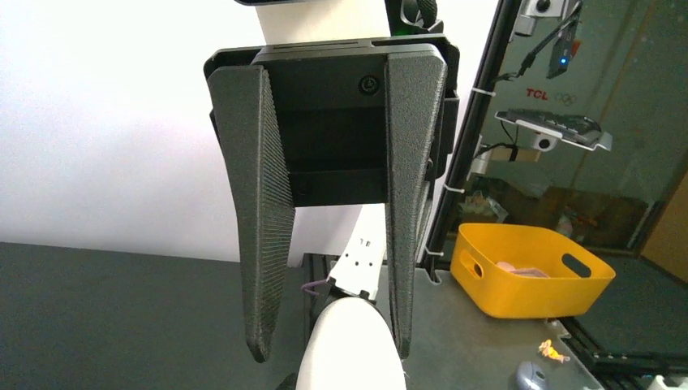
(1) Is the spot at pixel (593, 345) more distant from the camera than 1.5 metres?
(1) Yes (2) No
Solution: (2)
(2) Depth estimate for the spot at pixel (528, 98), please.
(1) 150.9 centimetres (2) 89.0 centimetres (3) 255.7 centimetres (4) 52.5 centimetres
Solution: (3)
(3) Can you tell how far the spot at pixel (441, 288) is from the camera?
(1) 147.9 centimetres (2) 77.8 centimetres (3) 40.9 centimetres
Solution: (2)
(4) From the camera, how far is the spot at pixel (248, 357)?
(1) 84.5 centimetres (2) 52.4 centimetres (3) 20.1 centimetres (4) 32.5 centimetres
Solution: (2)
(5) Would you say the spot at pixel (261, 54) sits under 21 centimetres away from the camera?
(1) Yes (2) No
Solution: (1)
